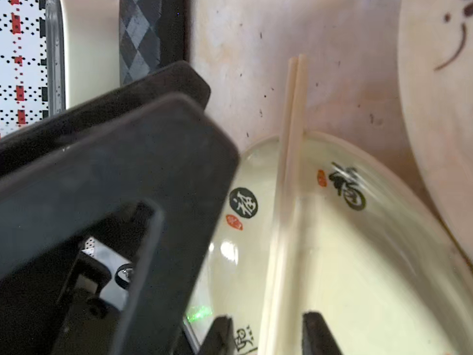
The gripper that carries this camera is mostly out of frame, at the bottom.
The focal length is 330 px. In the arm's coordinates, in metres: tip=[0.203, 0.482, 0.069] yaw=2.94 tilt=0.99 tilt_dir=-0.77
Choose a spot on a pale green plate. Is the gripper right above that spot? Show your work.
Pale green plate: pixel (374, 274)
Where the gripper would land: (362, 301)
Error right in the picture ≈ 0.006 m
Error up in the picture ≈ 0.012 m
Picture right, in the arm's axes = (cos(yaw), sin(yaw)) = (cos(2.94), sin(2.94)) = (-0.980, 0.200)
Picture up, in the arm's axes = (-sin(yaw), cos(yaw)) = (-0.200, -0.980)
Move = error right × picture right + error up × picture up = 0.006 × (-0.980, 0.200) + 0.012 × (-0.200, -0.980) = (-0.008, -0.011) m
Target = tip + move = (0.203, 0.482) + (-0.008, -0.011) = (0.195, 0.471) m
Length of the move = √((-0.008)² + (-0.011)²) = 0.014 m
Lined up (within 0.02 m)? 0.014 < 0.02, so yes
